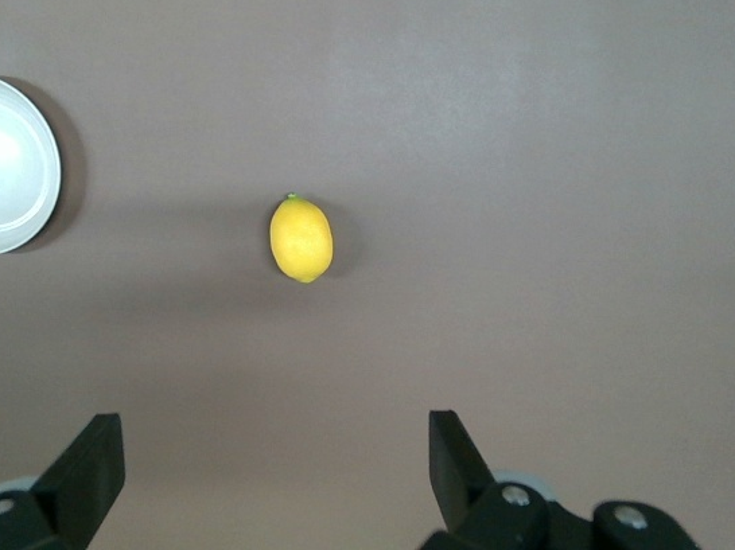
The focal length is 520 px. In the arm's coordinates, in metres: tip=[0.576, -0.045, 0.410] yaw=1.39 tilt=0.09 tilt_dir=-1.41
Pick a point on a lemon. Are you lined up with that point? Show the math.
Lemon: pixel (300, 234)
Where the gripper would land: (327, 236)
Gap right in the image: about -0.026 m
Gap up in the image: about 0.002 m
Image right, in the arm's axes = (cos(yaw), sin(yaw)) = (cos(1.39), sin(1.39)) = (0.180, 0.984)
Image up, in the arm's axes = (-sin(yaw), cos(yaw)) = (-0.984, 0.180)
Move = gap right * image right + gap up * image up = -0.026 * (0.180, 0.984) + 0.002 * (-0.984, 0.180) = (-0.007, -0.025) m
Target = tip + move = (0.576, -0.045) + (-0.007, -0.025) = (0.569, -0.070) m
Length of the move = sqrt((-0.007)^2 + (-0.025)^2) = 0.026 m
Lined up (within 0.02 m)? 0.026 >= 0.02, so no
